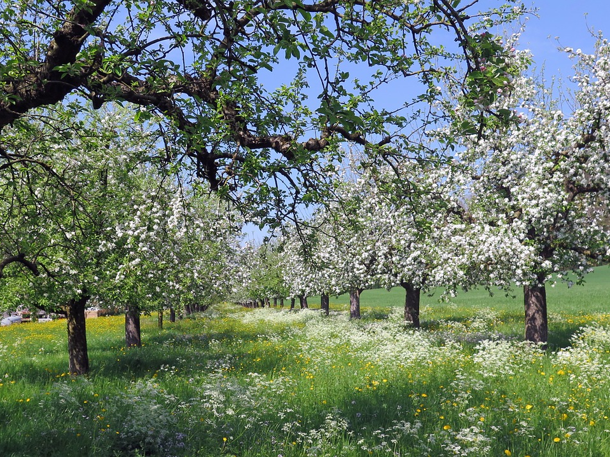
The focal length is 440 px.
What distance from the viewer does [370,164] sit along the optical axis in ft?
20.7

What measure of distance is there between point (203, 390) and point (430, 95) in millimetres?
8036

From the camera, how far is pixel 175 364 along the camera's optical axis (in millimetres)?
15158

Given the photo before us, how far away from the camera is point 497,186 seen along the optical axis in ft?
50.0

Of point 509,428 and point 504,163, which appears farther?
point 504,163

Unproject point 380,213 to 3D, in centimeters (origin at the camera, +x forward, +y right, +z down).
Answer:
(1983, 337, -65)

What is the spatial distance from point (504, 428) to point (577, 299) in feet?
142

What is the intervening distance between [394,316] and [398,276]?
18.4 ft

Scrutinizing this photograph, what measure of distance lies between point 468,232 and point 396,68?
10.1m

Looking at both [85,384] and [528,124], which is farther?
[528,124]

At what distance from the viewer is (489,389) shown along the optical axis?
387 inches

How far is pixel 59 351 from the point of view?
1964cm

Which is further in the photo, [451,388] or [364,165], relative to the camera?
[451,388]

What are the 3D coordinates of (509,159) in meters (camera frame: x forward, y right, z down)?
(14.31, 6.55, -2.22)

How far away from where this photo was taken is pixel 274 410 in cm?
850

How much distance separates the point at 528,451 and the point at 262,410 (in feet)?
14.8

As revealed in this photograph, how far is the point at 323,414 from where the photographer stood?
27.6ft

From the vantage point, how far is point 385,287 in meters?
21.4

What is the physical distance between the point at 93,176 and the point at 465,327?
19179 mm

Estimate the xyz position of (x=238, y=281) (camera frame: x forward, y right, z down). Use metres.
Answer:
(36.08, -5.47, 4.37)

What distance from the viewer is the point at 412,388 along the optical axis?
10179mm

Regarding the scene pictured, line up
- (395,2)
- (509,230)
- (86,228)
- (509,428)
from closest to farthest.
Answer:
(395,2) < (509,428) < (86,228) < (509,230)

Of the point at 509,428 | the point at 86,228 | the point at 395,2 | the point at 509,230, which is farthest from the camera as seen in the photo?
the point at 509,230
